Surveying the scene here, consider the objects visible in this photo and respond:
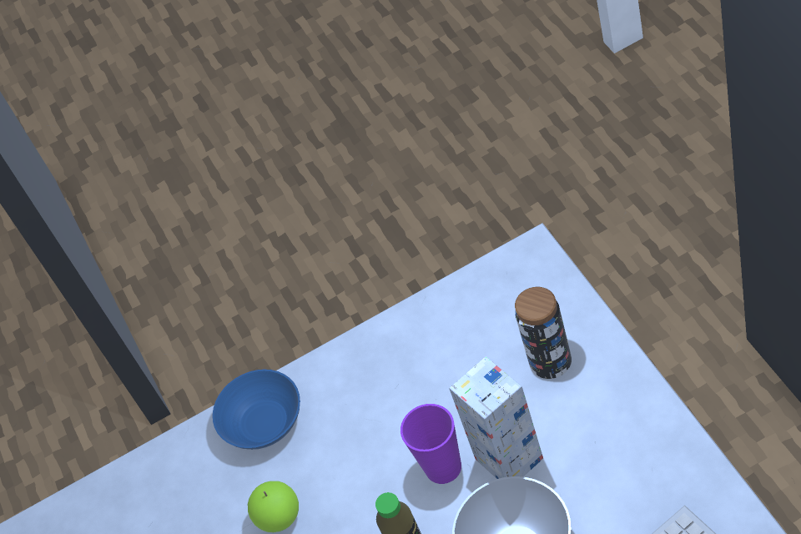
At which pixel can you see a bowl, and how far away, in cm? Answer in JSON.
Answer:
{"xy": [256, 409], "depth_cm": 222.7}

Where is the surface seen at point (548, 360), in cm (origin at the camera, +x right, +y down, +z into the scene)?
(20.3, 12.9, 210.9)

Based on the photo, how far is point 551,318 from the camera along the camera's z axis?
6.708ft

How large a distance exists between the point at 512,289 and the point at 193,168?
135.9 centimetres

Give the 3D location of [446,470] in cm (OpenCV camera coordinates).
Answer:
(6.2, 27.2, 205.8)

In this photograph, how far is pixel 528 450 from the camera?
204.0cm

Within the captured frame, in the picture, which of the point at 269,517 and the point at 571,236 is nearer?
the point at 269,517

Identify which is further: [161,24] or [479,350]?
[161,24]

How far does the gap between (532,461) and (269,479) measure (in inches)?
14.72

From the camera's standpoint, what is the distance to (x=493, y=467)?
2050 mm

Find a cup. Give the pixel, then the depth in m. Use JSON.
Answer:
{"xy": [429, 435], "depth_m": 2.086}

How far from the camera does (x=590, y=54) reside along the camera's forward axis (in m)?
3.375

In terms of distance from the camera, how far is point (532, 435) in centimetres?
202.3

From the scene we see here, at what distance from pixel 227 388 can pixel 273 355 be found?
0.863 metres

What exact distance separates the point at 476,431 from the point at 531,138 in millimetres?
1379

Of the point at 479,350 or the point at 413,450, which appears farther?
the point at 479,350

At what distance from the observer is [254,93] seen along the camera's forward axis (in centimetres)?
353.4

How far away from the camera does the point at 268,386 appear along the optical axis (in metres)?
2.230

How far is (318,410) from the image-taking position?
2207 mm
